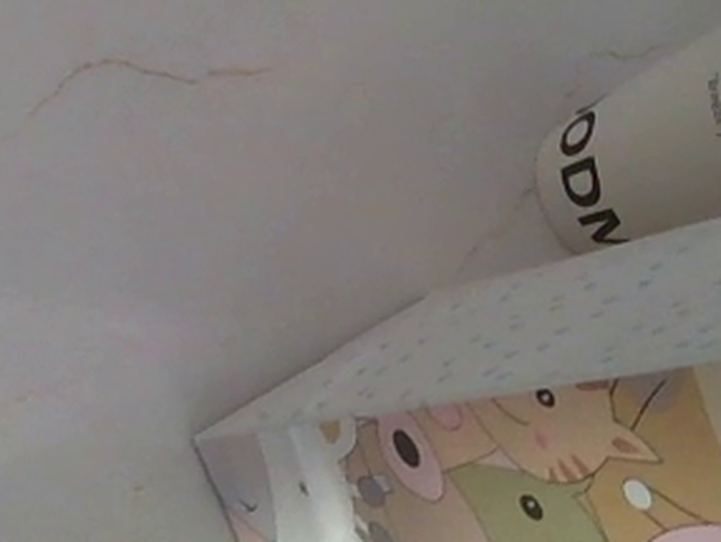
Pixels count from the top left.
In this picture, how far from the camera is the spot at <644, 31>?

around 47.9 centimetres

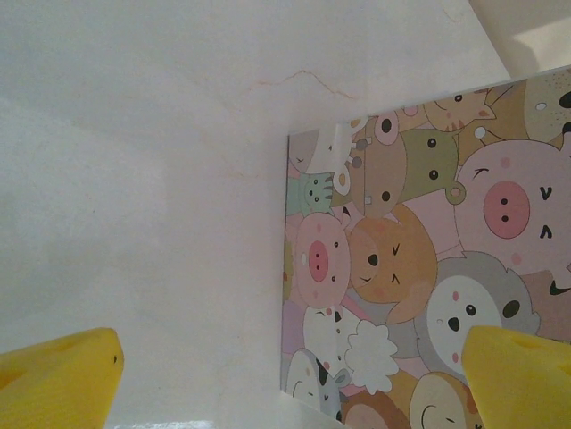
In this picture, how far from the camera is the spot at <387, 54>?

around 37.8 centimetres

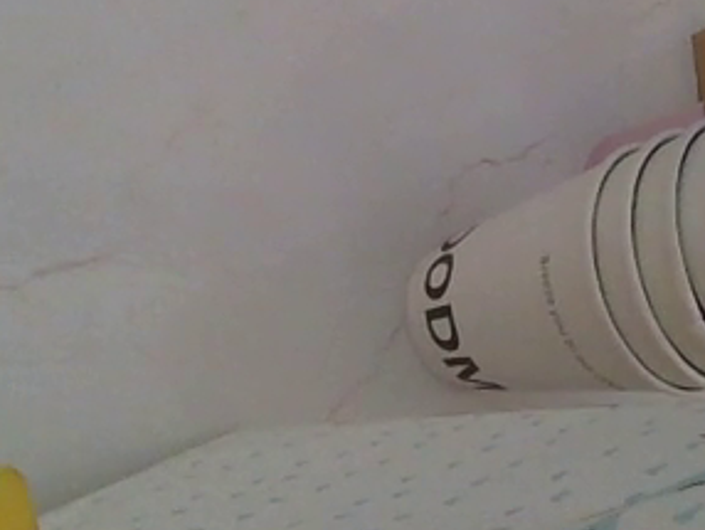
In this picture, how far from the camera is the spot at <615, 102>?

around 50.6 centimetres

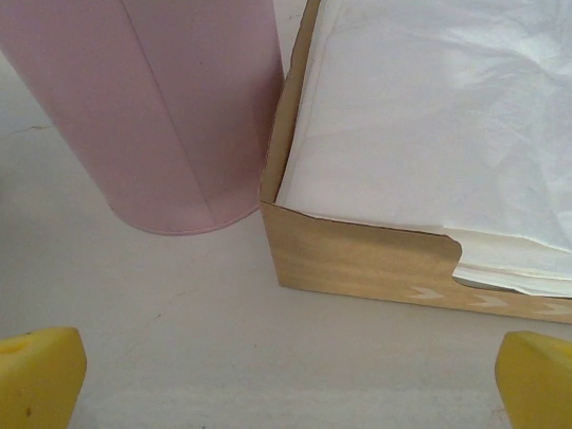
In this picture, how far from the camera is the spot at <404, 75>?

around 17.5 centimetres

